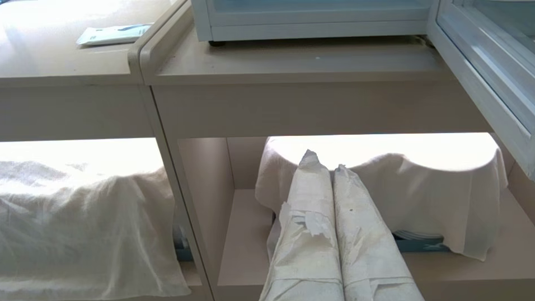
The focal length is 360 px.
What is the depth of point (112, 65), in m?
0.513
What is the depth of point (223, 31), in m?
0.539
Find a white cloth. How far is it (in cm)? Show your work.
Pixel: (433, 175)
Edges: (265, 146), (499, 200)
Apparent size = sqrt((499 - 265)^2 + (200 - 146)^2) = 240 px
Actual size: about 53.2 cm
Distance from the camera = focal length * actual size / apparent size = 360 * 53.2 / 240 = 79.8 cm
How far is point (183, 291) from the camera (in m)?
0.831
